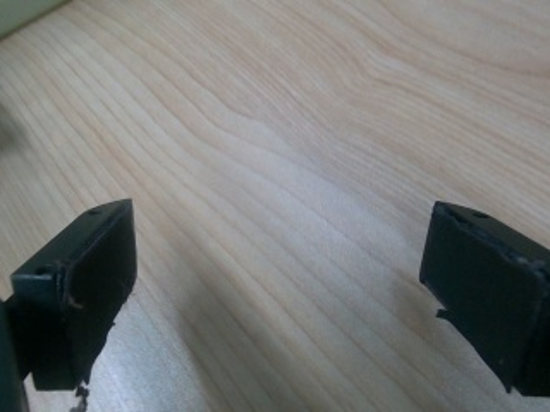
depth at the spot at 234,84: 16.0 cm
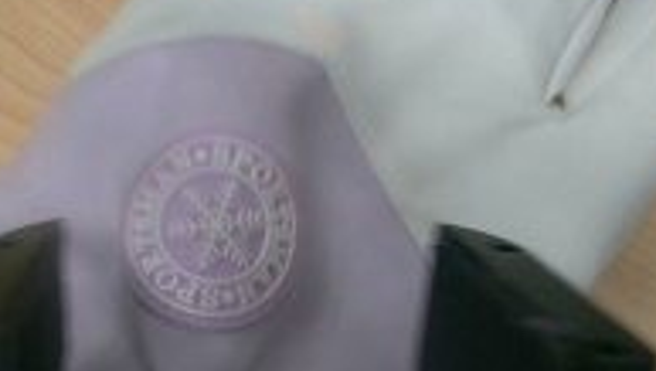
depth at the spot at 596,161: 13.1 cm
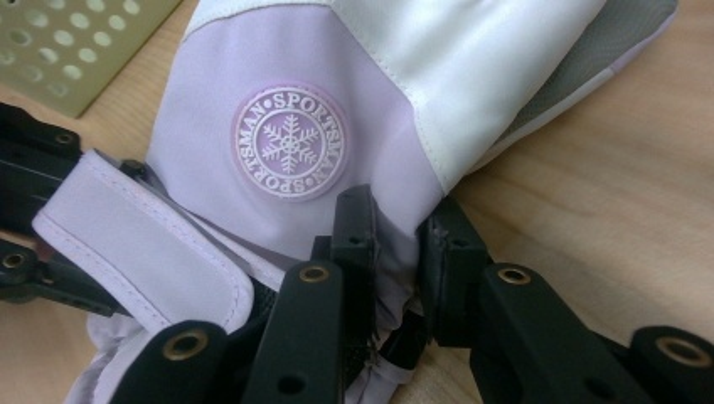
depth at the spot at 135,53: 26.8 cm
